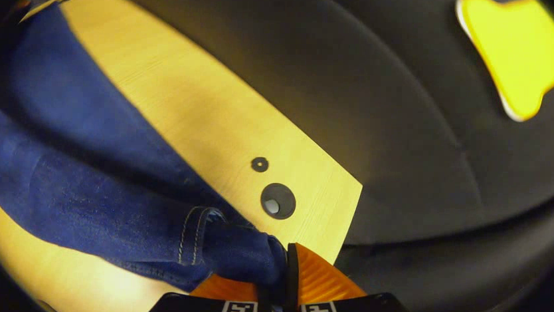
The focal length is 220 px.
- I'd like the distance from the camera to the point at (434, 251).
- 33.7 cm
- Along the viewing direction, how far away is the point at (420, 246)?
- 37.1 cm
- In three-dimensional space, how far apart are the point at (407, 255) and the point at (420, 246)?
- 4.2 cm
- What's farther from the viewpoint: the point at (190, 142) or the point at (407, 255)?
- the point at (407, 255)
